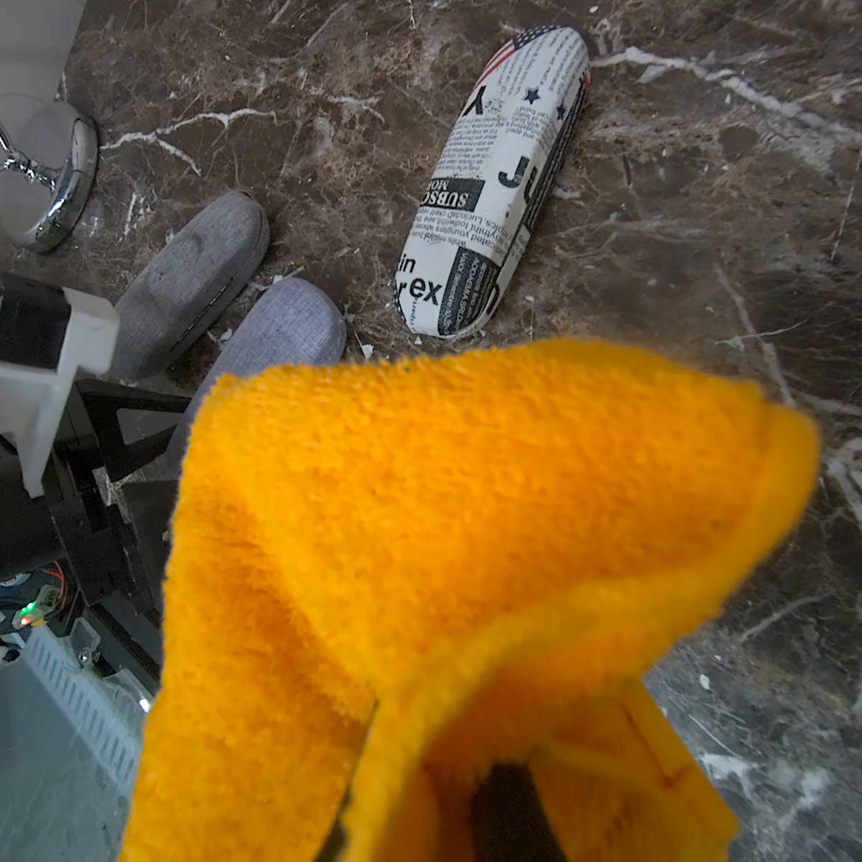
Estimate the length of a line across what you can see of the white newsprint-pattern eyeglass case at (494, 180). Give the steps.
Actual size: about 6.1 cm
Opposite edges: (440, 158), (544, 201)
Apparent size = sqrt((544 - 440)^2 + (201 - 158)^2) = 113 px
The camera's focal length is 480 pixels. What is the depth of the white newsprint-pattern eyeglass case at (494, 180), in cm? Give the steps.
Depth = focal length * actual size / apparent size = 480 * 6.1 / 113 = 25.9 cm
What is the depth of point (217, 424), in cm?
9.2
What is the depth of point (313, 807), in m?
0.082
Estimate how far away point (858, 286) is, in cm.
20.1
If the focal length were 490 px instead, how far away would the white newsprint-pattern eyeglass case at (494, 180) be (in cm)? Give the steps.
Depth = focal length * actual size / apparent size = 490 * 6.1 / 113 = 26.5 cm
